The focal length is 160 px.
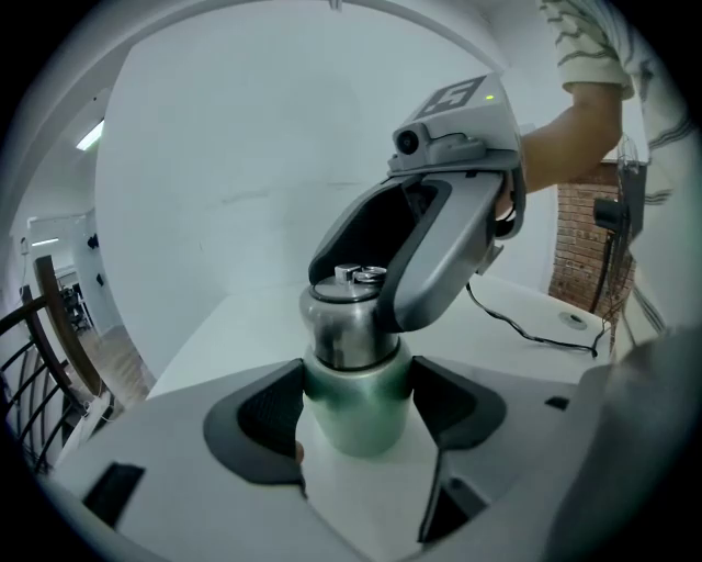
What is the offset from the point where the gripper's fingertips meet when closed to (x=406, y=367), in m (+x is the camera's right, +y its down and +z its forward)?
(0.024, -0.002, -0.020)

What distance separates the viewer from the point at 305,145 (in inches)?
15.49

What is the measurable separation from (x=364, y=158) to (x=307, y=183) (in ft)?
0.65

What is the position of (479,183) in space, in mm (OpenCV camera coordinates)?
(66, -51, 67)

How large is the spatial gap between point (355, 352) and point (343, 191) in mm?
496

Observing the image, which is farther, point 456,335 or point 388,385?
point 456,335

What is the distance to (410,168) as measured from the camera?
11.4cm

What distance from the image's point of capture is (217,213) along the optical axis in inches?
15.05

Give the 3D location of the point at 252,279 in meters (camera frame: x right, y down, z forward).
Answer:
(-0.312, -0.004, 0.470)

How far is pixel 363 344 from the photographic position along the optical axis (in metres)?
0.08

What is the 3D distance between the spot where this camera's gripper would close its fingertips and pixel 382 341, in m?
0.04

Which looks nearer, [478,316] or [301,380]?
[301,380]

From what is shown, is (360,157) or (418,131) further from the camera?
(360,157)

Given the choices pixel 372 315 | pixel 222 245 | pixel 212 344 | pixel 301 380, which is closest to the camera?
pixel 372 315

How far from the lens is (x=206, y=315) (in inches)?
17.86

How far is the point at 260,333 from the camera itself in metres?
0.29

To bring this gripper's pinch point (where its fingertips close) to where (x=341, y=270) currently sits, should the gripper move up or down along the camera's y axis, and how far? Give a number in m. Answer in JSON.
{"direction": "up", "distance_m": 0.058}

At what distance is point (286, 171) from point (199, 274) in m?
0.42

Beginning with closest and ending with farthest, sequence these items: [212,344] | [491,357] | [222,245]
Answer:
[491,357], [212,344], [222,245]

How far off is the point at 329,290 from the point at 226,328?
0.35 m

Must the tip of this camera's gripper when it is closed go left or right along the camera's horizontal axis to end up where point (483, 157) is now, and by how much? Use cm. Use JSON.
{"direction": "right", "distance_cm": 7.3}

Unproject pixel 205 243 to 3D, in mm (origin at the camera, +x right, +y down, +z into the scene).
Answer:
(-442, -113, 394)

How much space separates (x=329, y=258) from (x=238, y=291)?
498mm

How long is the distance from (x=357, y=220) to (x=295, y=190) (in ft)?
1.35

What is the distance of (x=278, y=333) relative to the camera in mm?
288

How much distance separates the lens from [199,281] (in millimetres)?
417

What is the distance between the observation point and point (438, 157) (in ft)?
0.30
